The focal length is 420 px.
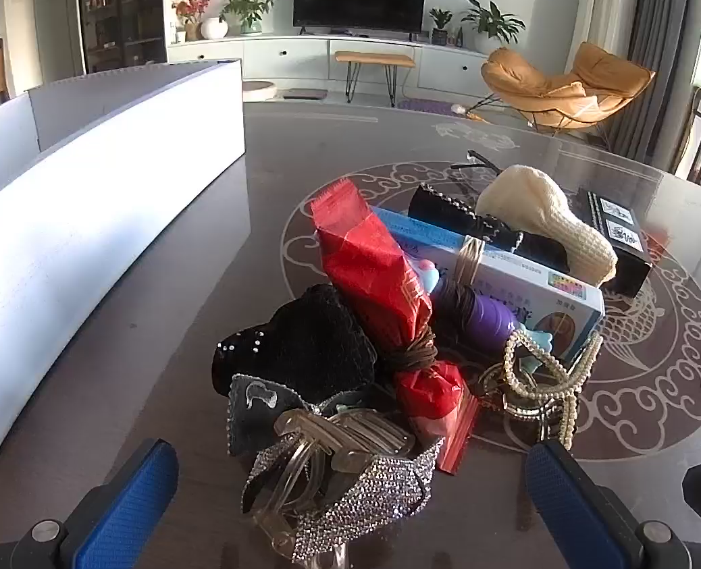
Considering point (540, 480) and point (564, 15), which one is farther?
point (564, 15)

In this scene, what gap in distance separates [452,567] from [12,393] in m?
0.228

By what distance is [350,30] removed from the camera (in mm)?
2527

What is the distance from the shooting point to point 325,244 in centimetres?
16.6

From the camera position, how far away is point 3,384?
6.05 inches

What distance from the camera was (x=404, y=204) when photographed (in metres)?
0.348

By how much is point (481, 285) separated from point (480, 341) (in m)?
0.031

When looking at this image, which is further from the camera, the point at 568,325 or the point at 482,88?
the point at 482,88

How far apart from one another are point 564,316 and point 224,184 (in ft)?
0.985

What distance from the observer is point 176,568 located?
0.405ft

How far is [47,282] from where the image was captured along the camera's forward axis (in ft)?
0.605

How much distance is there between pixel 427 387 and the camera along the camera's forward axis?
173mm

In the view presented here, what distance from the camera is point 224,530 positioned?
0.457 feet

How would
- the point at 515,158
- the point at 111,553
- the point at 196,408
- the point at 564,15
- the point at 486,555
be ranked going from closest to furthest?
the point at 111,553
the point at 486,555
the point at 196,408
the point at 515,158
the point at 564,15

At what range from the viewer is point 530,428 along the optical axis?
0.604 ft

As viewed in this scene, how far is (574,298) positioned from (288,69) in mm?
2866

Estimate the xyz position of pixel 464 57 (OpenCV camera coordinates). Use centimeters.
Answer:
(74.8, -151.7, 239.9)

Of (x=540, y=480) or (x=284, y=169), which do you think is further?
(x=284, y=169)

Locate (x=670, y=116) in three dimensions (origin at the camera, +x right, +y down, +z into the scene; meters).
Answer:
(1.866, -1.043, 1.764)

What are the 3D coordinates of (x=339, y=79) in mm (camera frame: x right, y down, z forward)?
(-74, -1395, 2594)

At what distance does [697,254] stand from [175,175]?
0.530m

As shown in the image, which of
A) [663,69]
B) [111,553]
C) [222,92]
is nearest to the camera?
[111,553]

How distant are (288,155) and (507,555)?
40.0 centimetres
